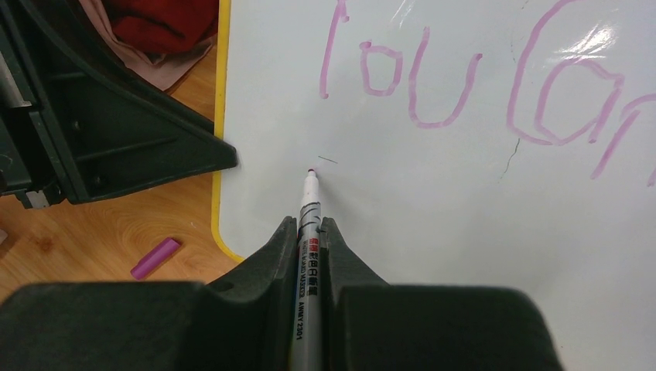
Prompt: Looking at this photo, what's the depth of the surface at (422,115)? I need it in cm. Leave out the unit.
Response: 16.0

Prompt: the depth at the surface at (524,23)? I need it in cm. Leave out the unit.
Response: 13.1

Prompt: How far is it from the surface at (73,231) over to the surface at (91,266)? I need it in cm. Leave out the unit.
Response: 3.8

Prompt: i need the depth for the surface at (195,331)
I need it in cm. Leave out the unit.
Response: 3.9

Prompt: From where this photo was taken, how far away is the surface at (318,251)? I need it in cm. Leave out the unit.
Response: 11.5

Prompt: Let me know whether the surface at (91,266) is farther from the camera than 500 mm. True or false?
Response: false

